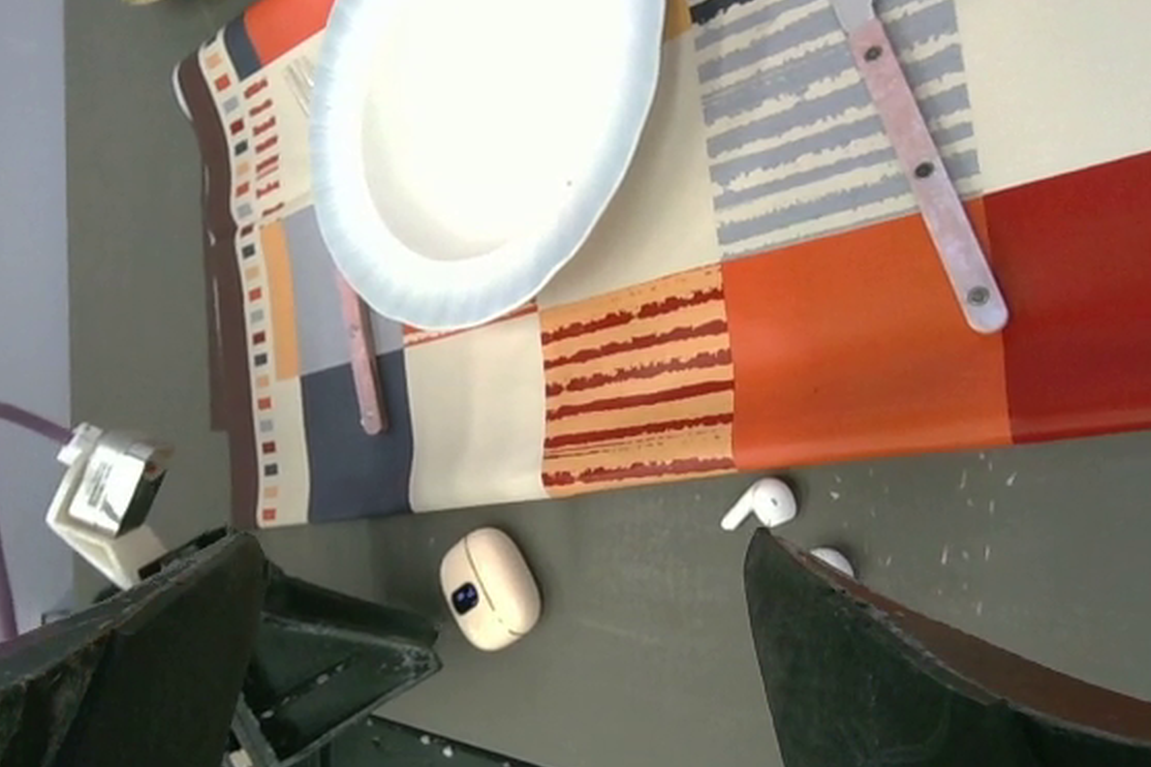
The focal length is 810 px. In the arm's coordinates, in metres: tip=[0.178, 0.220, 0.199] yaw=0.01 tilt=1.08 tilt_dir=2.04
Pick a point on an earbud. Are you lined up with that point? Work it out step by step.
Earbud: at (765, 499)
Where the gripper would land if lowered vertically: (840, 515)
Offset right in the picture ≈ -0.024 m
Offset up in the picture ≈ 0.005 m
Picture right, in the arm's axes = (cos(yaw), sin(yaw)) = (cos(0.01), sin(0.01)) = (1.000, 0.010)
Picture up, in the arm's axes = (-sin(yaw), cos(yaw)) = (-0.010, 1.000)
Move = offset right * picture right + offset up * picture up = -0.024 * (1.000, 0.010) + 0.005 * (-0.010, 1.000) = (-0.024, 0.005) m
Target = tip + move = (0.178, 0.220) + (-0.024, 0.005) = (0.154, 0.225) m
Distance to move = sqrt((-0.024)^2 + 0.005^2) = 0.025 m
Lined up (within 0.02 m)? 0.025 >= 0.02, so no
